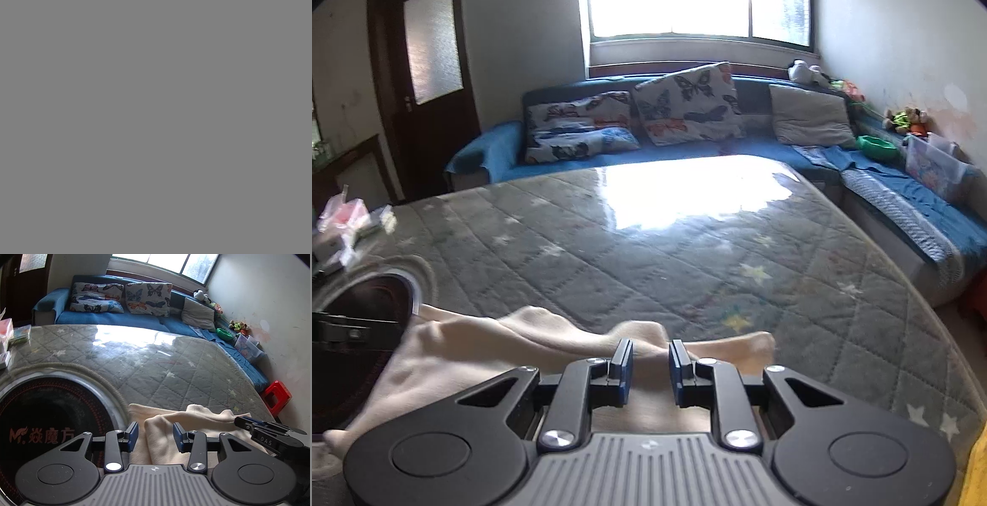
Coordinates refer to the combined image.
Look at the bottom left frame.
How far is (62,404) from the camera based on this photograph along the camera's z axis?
0.637 feet

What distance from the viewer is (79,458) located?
6.2cm

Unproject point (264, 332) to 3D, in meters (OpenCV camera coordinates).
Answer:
(1.610, -0.851, 1.568)

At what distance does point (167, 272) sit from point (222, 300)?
3.847 feet

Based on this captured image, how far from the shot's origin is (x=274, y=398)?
1345 millimetres

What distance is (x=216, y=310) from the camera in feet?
6.927

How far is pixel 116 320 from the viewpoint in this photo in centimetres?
120.5

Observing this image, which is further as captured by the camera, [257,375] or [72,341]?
[257,375]

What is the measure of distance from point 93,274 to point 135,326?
1.028 meters

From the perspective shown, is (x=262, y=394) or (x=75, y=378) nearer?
(x=75, y=378)

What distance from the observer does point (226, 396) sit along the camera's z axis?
0.348m

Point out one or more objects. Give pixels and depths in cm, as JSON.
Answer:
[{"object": "round black cooktop", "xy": [48, 418], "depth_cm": 16.9}, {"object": "red stool", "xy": [277, 395], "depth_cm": 125.9}, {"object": "cream garment", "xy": [194, 418], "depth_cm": 20.9}, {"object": "blue sofa", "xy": [116, 318], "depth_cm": 124.8}]

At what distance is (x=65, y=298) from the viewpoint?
102.6 cm

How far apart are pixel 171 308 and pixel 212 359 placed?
172.9cm

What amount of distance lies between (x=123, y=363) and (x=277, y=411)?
1.867 metres

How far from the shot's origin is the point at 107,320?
3.789 ft

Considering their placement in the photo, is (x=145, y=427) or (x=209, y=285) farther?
(x=209, y=285)

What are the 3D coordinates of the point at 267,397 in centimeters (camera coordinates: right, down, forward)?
(141.0, 9.4, 142.5)
